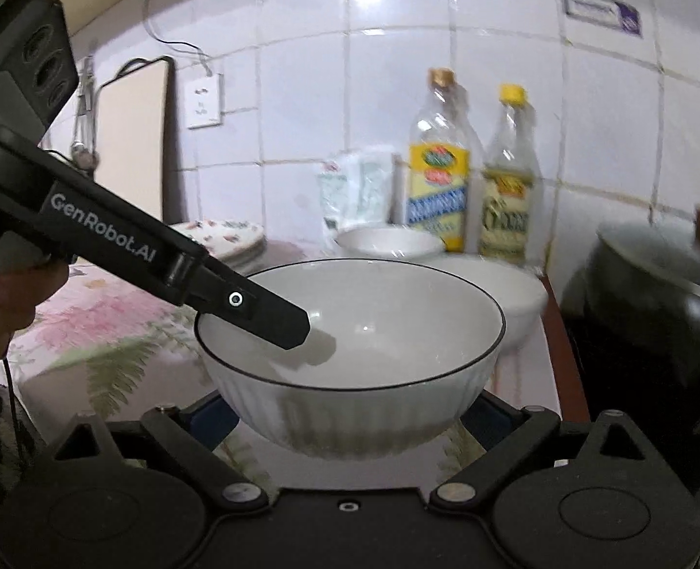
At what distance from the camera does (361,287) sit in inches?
7.15

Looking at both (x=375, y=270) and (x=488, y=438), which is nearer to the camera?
(x=488, y=438)

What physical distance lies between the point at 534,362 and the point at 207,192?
0.603m

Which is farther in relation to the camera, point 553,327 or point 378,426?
point 553,327

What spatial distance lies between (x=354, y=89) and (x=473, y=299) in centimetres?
43.7

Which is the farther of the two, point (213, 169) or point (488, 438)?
point (213, 169)

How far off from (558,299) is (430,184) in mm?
251

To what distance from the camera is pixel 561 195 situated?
41.9cm

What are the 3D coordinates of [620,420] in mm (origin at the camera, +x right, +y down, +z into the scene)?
(70, 34, 70)

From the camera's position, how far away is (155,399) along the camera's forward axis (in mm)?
232

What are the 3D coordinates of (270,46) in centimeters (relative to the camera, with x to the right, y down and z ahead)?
(-12.5, -38.3, 48.2)

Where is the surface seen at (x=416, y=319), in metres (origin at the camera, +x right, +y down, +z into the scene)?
(0.031, 0.016, 0.166)

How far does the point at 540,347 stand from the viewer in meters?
0.296

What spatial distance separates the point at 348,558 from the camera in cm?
4.1

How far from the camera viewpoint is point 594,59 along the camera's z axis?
327 mm

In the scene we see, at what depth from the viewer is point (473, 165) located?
440 mm

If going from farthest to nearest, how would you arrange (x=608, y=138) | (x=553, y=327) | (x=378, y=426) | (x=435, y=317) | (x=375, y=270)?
(x=608, y=138) > (x=553, y=327) > (x=375, y=270) > (x=435, y=317) > (x=378, y=426)

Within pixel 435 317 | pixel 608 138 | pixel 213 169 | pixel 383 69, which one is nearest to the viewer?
pixel 435 317

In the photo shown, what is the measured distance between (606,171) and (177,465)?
1.738ft

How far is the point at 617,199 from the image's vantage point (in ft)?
1.262

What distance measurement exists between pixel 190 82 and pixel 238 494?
2.293ft

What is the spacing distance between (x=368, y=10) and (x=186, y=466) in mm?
560

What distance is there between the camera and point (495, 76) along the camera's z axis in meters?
0.395
